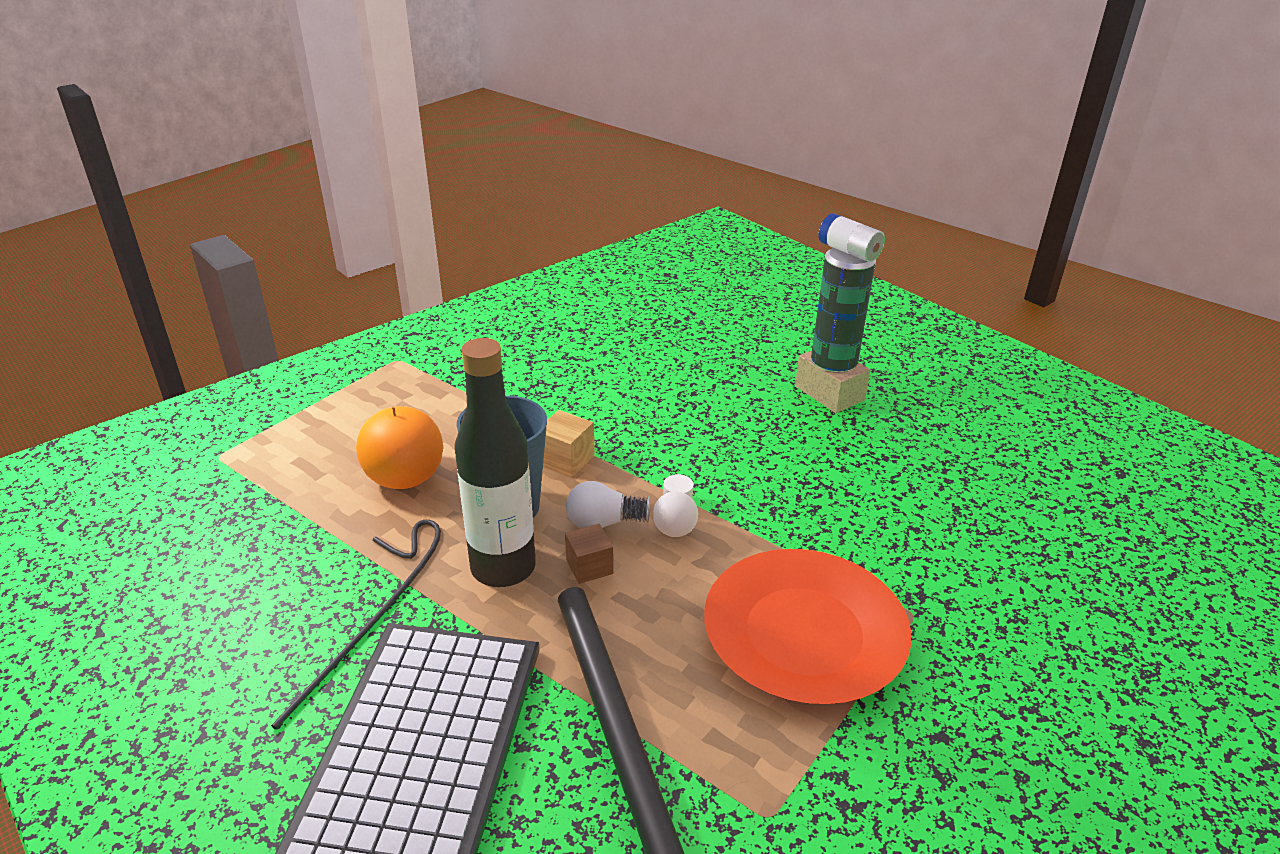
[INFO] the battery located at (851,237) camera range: 38 inches
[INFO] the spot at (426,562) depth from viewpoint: 34 inches
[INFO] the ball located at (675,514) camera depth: 35 inches
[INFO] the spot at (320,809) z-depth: 26 inches
